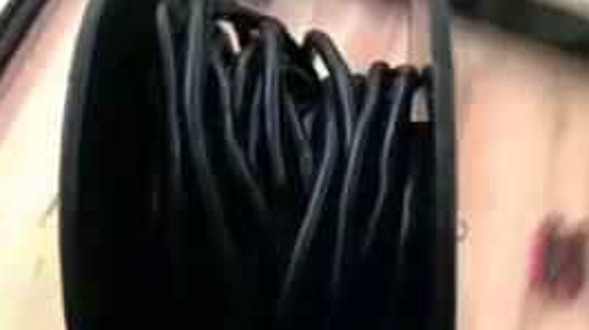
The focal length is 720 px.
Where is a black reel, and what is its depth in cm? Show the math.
Position in the image: (255, 222)
Opposite edges: (60, 229), (455, 229)
Size in pixels = 455 - 60 = 395 px
True size ≈ 4.6 cm
Depth = focal length · true size / size in pixels = 720 · 4.6 / 395 = 8.4 cm
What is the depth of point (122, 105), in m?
0.091
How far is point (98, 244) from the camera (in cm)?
8.8
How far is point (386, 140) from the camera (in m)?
0.094
